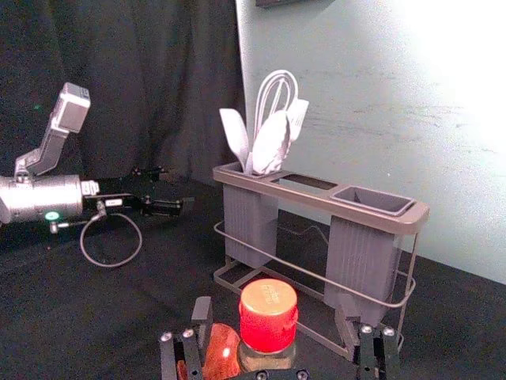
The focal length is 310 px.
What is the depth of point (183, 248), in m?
0.519
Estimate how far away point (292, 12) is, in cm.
88.6
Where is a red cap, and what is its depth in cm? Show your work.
Location: (267, 306)
Edges: (266, 279), (271, 351)
Size in pixels = √((271 - 266)² + (351 - 279)²) = 72 px
Physical size ≈ 3.6 cm
Distance = focal length × physical size / size in pixels = 310 × 3.6 / 72 = 15.5 cm
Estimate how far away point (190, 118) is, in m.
1.051
